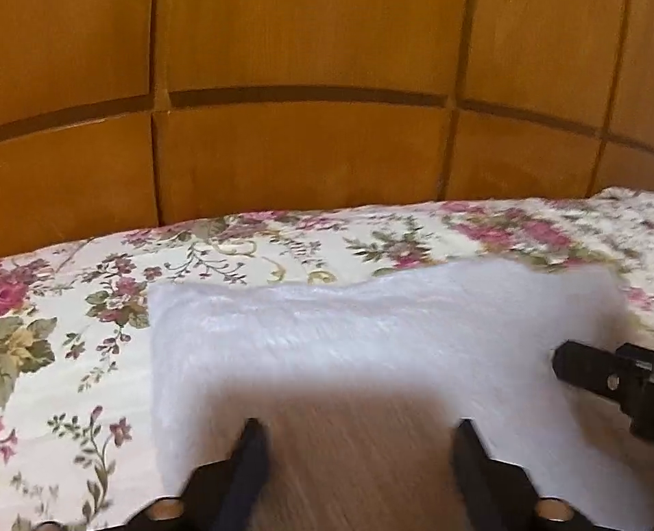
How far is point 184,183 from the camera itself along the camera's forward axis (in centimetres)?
48.1

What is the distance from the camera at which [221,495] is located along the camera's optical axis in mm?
76

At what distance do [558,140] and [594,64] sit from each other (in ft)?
0.568

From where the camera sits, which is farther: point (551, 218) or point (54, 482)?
point (551, 218)

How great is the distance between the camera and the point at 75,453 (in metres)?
0.177

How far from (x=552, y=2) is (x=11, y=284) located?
31.42 inches

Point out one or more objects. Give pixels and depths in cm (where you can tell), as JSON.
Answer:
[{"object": "wooden wardrobe", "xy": [222, 3], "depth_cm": 39.7}, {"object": "white fluffy cloth", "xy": [382, 334]}]

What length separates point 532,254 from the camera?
1.393 feet

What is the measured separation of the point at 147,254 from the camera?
1.193ft

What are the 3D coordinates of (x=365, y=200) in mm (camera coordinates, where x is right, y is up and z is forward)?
(51, 90, 578)

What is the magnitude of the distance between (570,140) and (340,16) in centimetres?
47.7

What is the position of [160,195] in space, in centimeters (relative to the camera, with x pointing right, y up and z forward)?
(-19.9, 8.8, 47.6)

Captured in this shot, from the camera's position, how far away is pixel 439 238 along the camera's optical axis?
0.423 metres

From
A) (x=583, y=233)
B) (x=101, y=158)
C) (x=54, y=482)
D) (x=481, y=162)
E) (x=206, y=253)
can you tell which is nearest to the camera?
(x=54, y=482)

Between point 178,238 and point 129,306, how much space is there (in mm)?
140

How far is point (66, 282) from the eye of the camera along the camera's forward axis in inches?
12.70

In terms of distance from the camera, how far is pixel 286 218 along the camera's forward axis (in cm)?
47.9

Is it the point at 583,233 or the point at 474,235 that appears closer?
the point at 474,235
